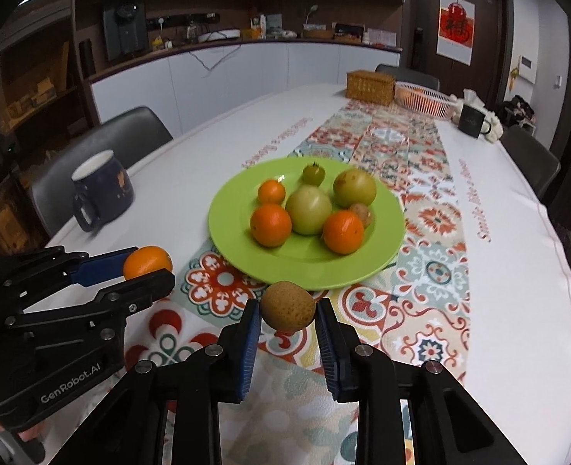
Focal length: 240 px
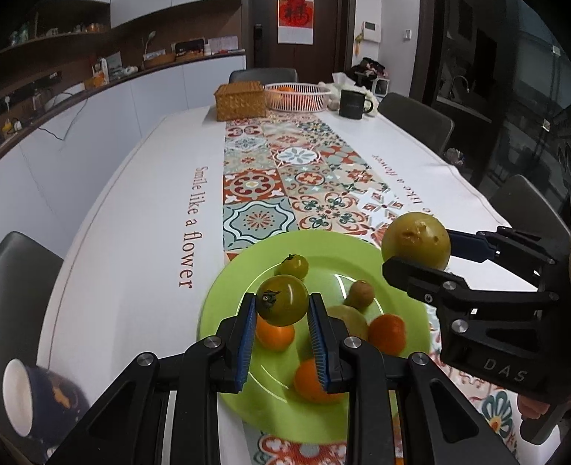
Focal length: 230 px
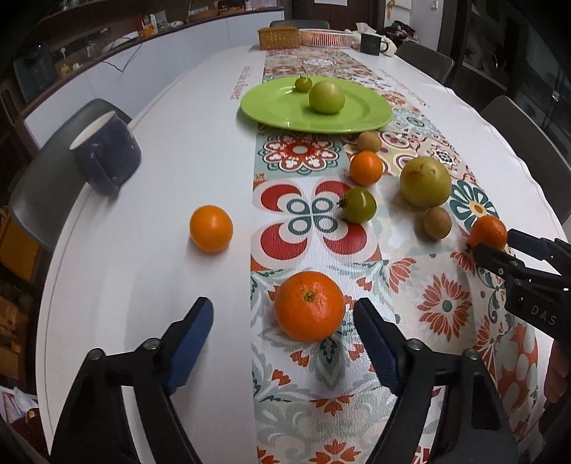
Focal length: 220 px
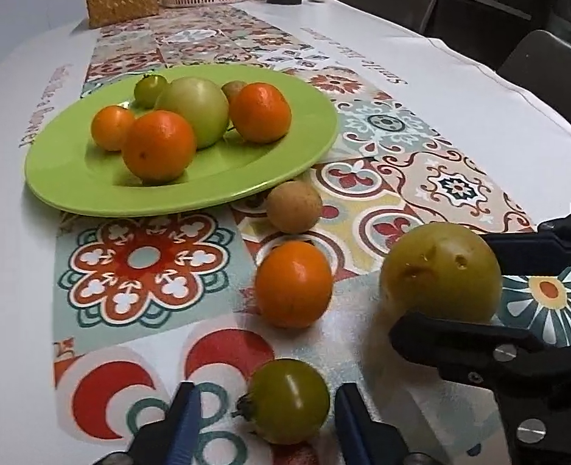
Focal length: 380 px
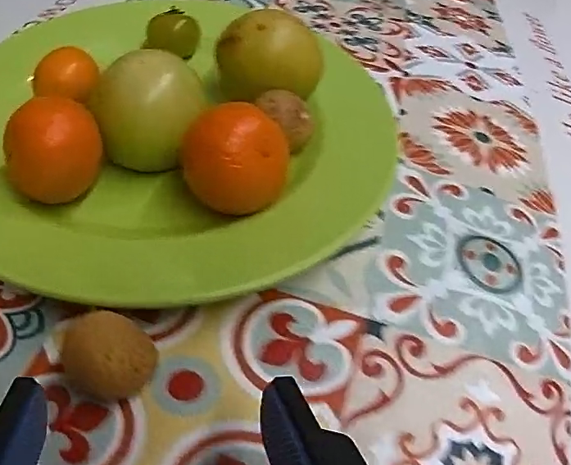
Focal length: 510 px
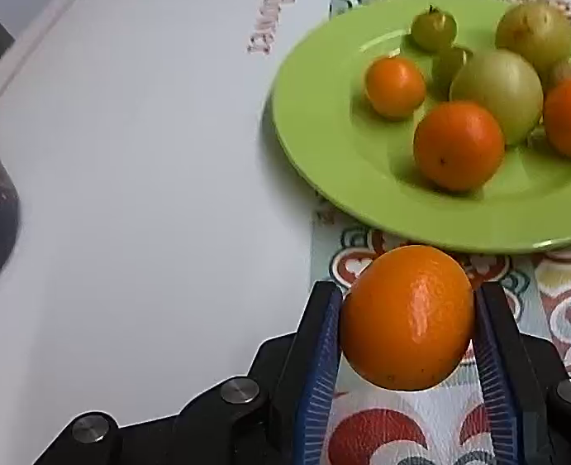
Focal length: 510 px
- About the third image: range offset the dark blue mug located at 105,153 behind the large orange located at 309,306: 7 cm
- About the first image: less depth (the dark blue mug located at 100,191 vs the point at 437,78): the dark blue mug located at 100,191
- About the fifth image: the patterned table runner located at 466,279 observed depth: 20 cm
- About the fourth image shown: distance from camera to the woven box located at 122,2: 65 cm
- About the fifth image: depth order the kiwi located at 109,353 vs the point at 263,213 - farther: the point at 263,213
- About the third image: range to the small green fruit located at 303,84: 29 cm
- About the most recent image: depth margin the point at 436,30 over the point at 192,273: 5 cm
